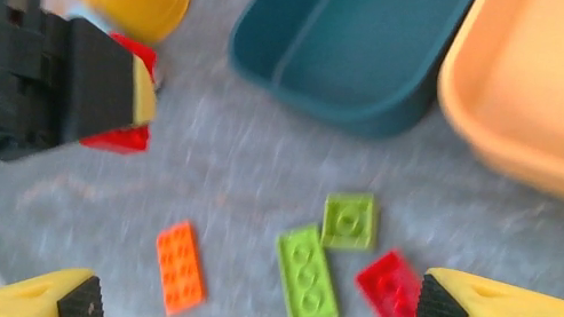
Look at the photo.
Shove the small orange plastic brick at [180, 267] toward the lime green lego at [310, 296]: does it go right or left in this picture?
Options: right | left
right

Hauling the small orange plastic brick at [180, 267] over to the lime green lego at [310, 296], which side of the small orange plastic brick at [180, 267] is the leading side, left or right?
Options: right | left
right

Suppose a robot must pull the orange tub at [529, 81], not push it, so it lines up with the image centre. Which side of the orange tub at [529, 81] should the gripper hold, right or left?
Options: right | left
left

